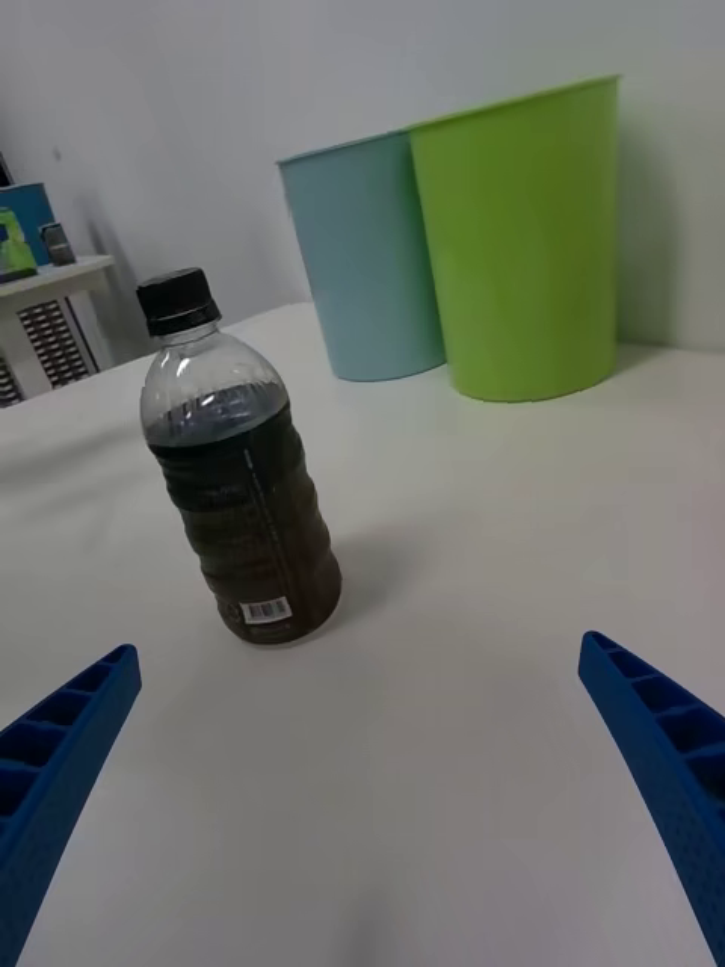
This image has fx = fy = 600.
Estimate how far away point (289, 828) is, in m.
0.220
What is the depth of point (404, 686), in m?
0.267
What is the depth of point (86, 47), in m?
1.332
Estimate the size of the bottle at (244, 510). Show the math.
Actual size ≈ 18.2 cm
Edges: (174, 274), (284, 643)
Apparent size = √((284 - 174)² + (643 - 274)²) = 385 px
